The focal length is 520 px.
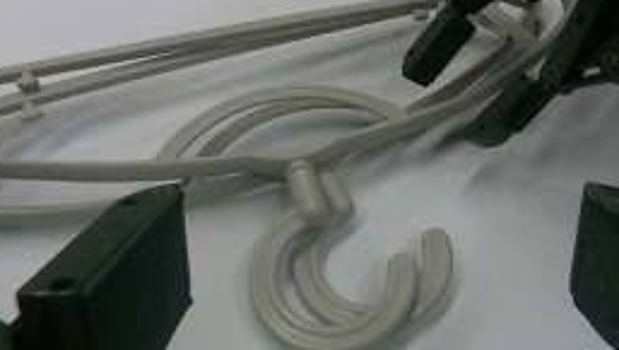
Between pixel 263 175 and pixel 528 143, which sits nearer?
pixel 263 175

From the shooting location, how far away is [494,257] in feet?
0.74

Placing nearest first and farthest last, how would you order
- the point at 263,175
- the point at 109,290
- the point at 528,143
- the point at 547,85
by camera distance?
the point at 109,290 → the point at 547,85 → the point at 263,175 → the point at 528,143

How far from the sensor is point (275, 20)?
29.7 centimetres

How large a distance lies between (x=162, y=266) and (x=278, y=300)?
0.399ft

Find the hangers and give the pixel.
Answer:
[189,170]

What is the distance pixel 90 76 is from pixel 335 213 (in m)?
0.15

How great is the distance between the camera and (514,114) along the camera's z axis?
228 millimetres

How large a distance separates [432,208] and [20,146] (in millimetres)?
211

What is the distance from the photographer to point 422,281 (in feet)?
0.68

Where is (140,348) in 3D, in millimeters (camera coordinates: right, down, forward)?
(-25, 26, 80)

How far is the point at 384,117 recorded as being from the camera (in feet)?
0.89

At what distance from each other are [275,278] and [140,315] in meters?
0.13

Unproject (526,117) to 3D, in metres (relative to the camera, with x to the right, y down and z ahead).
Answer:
(0.097, -0.026, 0.229)

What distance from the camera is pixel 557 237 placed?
231mm

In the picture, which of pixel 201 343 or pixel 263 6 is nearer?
pixel 201 343

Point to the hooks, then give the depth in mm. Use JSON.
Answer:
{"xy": [333, 310], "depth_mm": 203}

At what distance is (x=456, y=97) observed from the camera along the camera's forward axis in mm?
272

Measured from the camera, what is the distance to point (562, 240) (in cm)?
23.0
